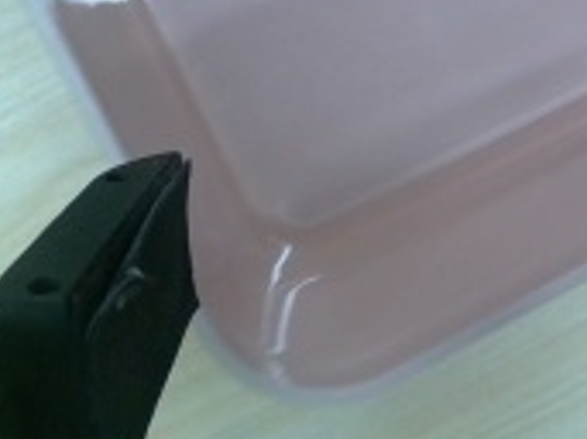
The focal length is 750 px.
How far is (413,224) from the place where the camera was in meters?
0.248

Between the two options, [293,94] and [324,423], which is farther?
[324,423]

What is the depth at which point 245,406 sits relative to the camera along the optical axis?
278 mm

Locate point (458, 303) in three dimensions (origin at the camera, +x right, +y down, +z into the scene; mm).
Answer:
(34, 17, 155)

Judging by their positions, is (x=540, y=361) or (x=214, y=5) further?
(x=540, y=361)

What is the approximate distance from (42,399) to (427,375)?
225 mm

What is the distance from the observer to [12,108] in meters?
0.251

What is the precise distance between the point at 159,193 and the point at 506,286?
8.4 centimetres

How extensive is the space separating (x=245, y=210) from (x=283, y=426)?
8.2 centimetres

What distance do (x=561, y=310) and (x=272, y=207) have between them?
11.6 cm

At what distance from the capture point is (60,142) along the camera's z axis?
25.5 centimetres

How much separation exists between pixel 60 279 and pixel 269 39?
19.2 centimetres

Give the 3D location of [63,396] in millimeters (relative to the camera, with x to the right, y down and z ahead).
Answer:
(-21, 16, 72)

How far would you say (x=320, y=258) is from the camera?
255mm

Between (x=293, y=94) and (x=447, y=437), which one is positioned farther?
(x=447, y=437)

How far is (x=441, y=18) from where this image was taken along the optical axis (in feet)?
0.828

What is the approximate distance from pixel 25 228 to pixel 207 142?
0.068 metres

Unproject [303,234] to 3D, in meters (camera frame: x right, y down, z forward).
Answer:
(0.004, 0.005, 0.264)

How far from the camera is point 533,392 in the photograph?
0.931 ft

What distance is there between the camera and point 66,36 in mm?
119

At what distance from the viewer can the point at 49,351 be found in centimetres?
7.0
